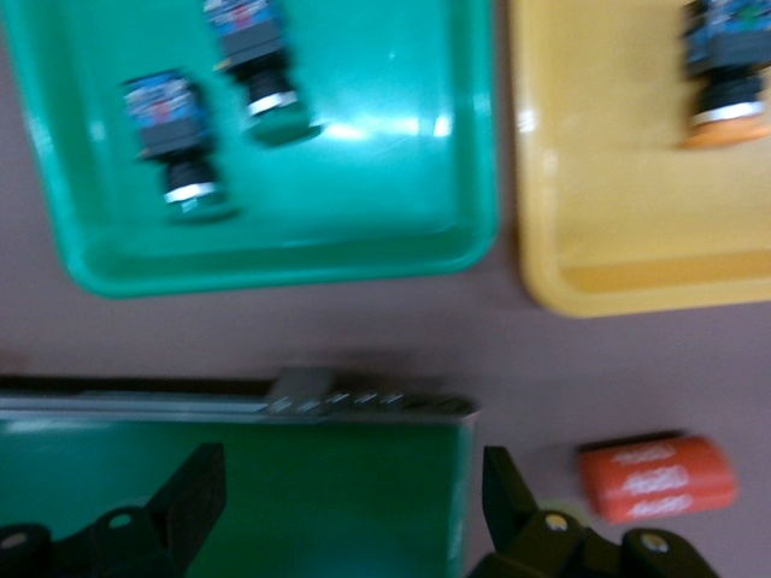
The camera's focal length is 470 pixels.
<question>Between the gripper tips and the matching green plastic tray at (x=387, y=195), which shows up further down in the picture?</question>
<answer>The gripper tips.</answer>
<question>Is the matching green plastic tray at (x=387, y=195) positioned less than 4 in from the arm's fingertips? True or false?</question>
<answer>False.</answer>
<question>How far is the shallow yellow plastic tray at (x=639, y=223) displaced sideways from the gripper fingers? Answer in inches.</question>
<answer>6.5 in to the right.</answer>
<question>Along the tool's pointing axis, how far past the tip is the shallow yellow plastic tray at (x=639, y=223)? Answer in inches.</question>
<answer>5.1 in.</answer>
